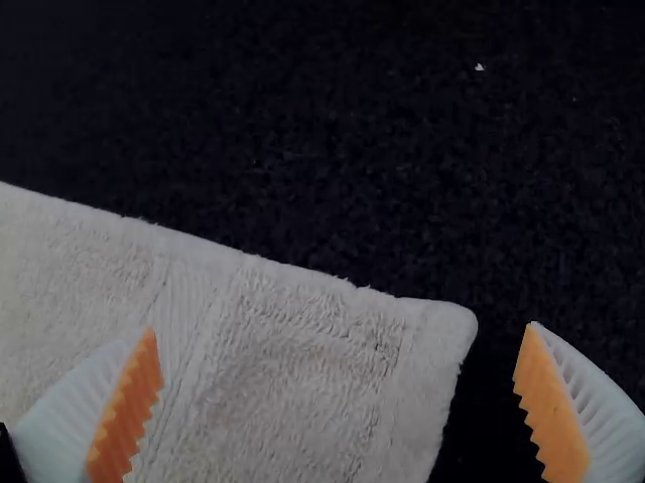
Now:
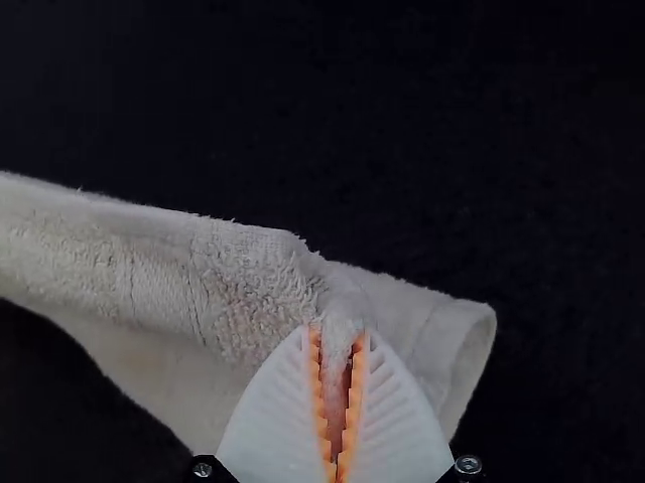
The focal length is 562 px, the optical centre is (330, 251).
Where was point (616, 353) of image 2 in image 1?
out of view
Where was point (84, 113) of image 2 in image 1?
out of view
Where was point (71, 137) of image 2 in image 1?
out of view
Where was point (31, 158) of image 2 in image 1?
out of view
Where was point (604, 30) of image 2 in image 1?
out of view
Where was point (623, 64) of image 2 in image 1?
out of view
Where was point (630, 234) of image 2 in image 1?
out of view
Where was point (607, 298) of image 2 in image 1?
out of view
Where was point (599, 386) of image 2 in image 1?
out of view
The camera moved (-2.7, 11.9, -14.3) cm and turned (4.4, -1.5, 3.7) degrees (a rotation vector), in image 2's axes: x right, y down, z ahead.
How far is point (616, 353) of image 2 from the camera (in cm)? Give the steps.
Match in image 1: out of view, so can't triangulate
Estimated depth: about 20.1 cm
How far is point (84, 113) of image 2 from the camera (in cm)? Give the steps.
Match in image 1: out of view, so can't triangulate
Estimated depth: about 32.4 cm
